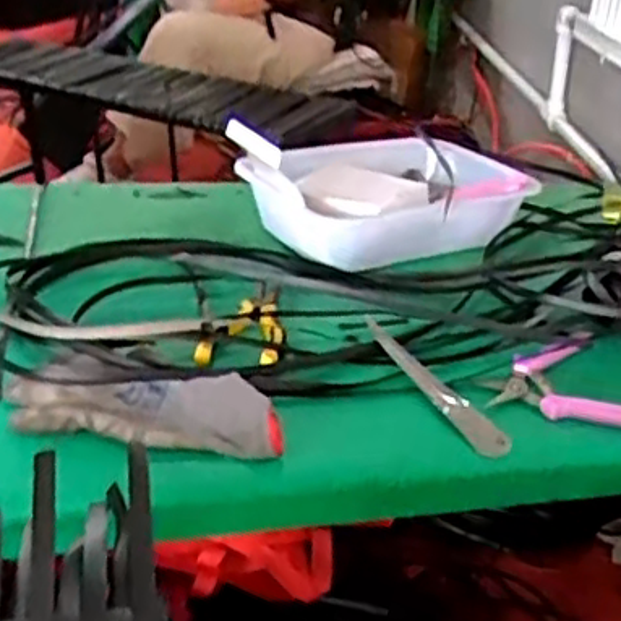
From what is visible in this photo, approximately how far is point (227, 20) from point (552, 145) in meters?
0.946

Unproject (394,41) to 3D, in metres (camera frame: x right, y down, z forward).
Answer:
(0.240, -0.765, 2.568)

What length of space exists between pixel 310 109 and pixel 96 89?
1.183 feet

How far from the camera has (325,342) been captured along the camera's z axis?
735 millimetres

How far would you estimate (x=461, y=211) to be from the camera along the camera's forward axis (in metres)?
0.877

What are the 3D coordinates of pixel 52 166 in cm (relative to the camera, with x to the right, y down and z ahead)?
(-57.7, -32.3, 206.7)

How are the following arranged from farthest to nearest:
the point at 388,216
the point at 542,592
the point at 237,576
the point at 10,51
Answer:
the point at 10,51 > the point at 542,592 > the point at 237,576 > the point at 388,216

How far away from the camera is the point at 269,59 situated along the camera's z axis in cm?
223.5

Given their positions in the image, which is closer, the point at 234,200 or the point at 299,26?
the point at 234,200

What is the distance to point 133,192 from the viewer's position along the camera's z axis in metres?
1.039

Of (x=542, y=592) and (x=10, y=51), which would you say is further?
(x=10, y=51)

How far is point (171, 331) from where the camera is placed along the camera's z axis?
0.690m

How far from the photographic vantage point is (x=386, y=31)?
8.117ft

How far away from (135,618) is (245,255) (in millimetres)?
539

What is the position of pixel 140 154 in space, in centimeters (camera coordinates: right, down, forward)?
(-37.6, -34.5, 203.3)

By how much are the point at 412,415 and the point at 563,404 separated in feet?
0.365

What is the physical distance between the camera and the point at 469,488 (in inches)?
23.87

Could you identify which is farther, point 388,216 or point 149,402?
point 388,216

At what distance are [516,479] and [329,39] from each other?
1721mm

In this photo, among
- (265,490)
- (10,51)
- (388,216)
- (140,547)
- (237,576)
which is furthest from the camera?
(10,51)

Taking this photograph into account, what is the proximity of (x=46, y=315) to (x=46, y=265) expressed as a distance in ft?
0.425

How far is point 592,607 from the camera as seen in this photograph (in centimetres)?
113.1

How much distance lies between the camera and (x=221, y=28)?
7.254 ft
